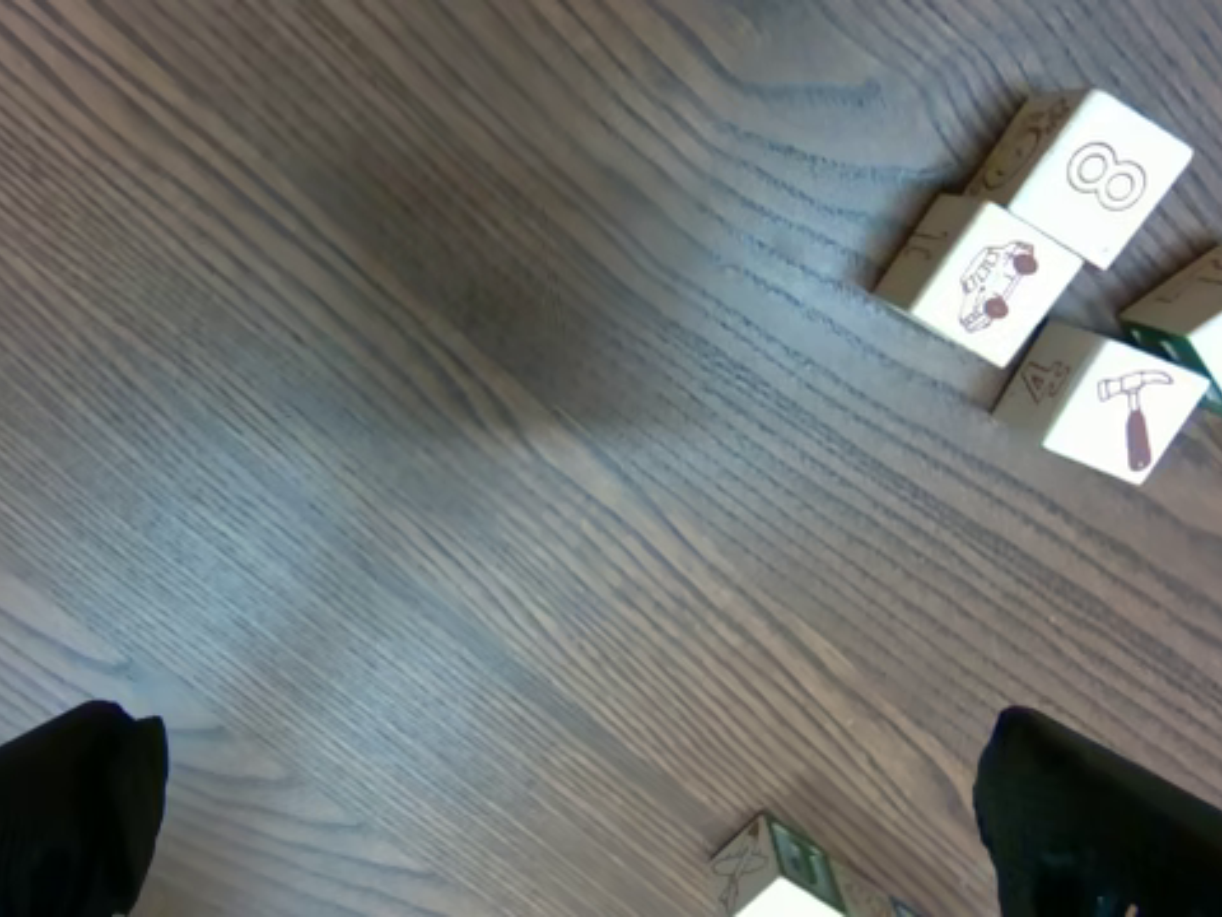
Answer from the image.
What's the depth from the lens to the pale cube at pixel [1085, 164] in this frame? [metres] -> 0.188 m.
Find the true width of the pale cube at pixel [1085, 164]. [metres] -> 0.038 m.
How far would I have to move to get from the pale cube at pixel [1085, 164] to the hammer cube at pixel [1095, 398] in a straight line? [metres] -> 0.058 m.
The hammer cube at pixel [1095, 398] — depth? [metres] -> 0.207 m.
